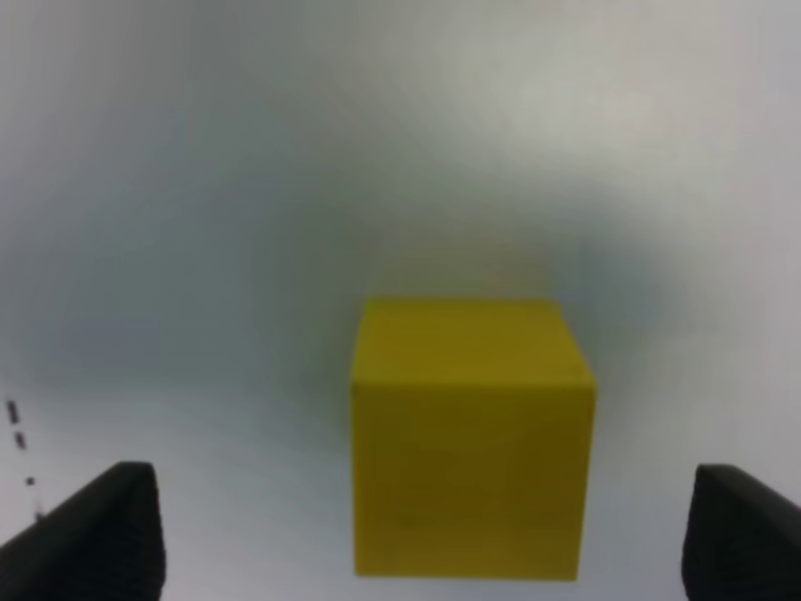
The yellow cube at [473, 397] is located 1.8 cm from the end effector's fingertips.
